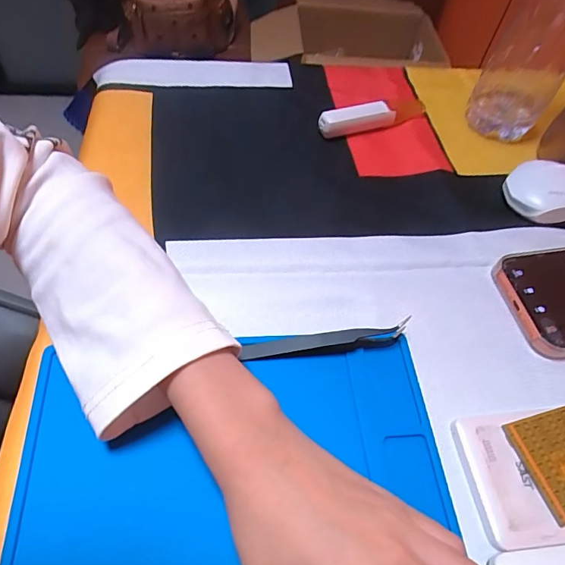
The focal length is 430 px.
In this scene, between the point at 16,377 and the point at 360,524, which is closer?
the point at 360,524

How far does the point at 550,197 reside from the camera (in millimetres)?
355

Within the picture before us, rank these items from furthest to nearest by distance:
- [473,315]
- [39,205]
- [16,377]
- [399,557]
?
[16,377] > [473,315] > [39,205] > [399,557]

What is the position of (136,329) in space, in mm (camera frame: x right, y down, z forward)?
(-76, 25, 217)

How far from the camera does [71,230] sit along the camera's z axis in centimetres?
24.6

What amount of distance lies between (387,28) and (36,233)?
106.2cm

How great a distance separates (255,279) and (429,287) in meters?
0.12

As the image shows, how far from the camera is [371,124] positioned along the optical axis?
418 millimetres

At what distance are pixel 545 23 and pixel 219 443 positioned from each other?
39.5 centimetres

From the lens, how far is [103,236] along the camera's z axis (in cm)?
24.8

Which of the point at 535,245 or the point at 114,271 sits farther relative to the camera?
the point at 535,245

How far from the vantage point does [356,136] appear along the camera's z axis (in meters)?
0.42

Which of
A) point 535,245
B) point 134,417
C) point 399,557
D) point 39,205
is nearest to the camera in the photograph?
point 399,557

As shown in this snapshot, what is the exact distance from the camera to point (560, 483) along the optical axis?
23.2 cm

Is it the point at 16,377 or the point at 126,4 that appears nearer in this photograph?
the point at 16,377

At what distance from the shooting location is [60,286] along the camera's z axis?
24.1cm

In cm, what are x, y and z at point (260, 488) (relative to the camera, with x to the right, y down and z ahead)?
(-1.0, 9.5, 18.8)

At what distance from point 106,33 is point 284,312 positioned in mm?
1016

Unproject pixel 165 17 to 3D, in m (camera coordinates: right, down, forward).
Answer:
(-0.249, -0.548, 0.956)

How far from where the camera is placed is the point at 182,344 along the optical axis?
0.22 metres

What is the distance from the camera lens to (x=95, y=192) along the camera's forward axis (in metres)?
0.27

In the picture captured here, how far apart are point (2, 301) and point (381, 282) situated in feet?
1.22

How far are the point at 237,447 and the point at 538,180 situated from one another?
1.050 ft
